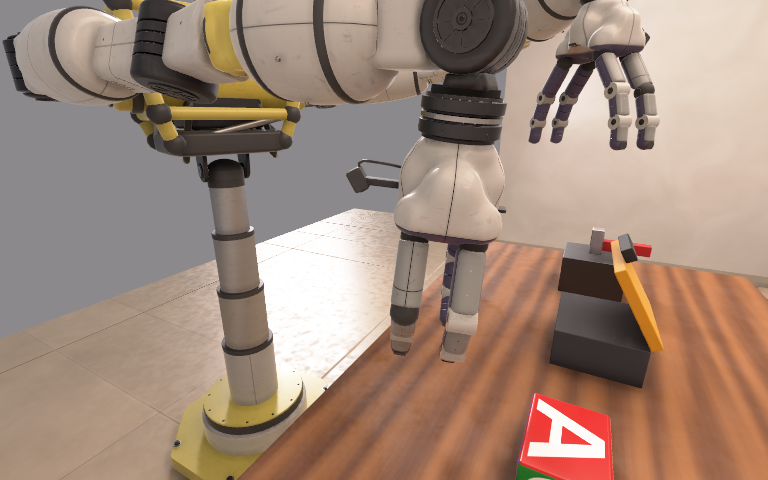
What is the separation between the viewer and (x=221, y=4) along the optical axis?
16.58 inches

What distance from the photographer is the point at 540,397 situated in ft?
1.409

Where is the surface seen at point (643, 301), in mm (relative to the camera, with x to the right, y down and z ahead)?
(360, 85, 509)

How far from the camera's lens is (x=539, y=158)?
119.04 inches

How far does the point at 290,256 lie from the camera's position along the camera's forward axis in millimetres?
3204

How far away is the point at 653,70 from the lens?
2.531 m

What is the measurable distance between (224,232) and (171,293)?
5.682ft

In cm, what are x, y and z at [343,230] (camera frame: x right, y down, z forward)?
(-43.6, -10.2, 396.0)

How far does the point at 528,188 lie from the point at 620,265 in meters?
2.816

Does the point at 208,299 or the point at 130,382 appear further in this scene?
the point at 208,299

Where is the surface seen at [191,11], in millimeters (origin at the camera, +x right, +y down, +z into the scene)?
(-240, -285, 458)

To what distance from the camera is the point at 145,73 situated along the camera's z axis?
0.517m

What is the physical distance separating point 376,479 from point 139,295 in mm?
2684

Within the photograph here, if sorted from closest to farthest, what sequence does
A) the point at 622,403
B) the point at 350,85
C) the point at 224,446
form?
the point at 350,85 < the point at 622,403 < the point at 224,446

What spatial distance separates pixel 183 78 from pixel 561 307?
685mm

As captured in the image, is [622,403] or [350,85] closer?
[350,85]

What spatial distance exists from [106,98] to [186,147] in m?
0.277

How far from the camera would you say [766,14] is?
2213 millimetres

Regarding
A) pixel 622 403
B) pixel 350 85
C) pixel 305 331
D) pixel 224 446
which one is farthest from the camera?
pixel 305 331

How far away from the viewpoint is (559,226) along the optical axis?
3.092 m

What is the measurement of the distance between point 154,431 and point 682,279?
1780 mm

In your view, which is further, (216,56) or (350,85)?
(216,56)

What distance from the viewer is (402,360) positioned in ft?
1.896
